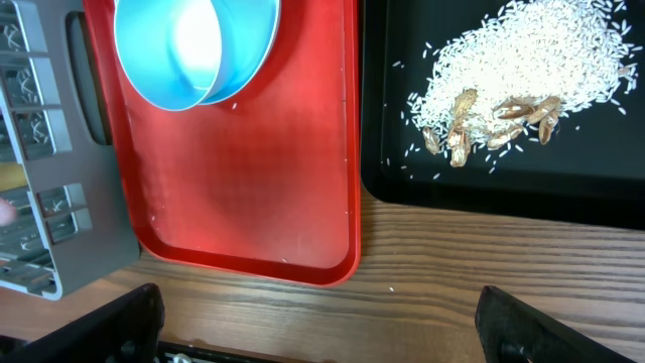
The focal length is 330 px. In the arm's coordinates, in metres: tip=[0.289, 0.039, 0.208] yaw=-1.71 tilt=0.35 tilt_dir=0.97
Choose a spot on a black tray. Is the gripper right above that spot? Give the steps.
Black tray: pixel (571, 180)
Where the gripper would land: (396, 158)
Offset right in the picture ~ 0.135 m
Offset up in the picture ~ -0.007 m
Picture right, in the arm's axes = (cos(yaw), sin(yaw)) = (cos(-1.71), sin(-1.71)) = (-0.139, -0.990)
Picture up, in the arm's axes = (-sin(yaw), cos(yaw)) = (0.990, -0.139)
Move = offset right * picture right + offset up * picture up = 0.135 * (-0.139, -0.990) + (-0.007) * (0.990, -0.139) = (-0.026, -0.133) m
New position = tip + move = (0.289, 0.039) + (-0.026, -0.133) = (0.263, -0.094) m
Distance to move = sqrt((-0.026)**2 + (-0.133)**2) = 0.136 m
Lined up (within 0.02 m)? 0.136 >= 0.02, so no
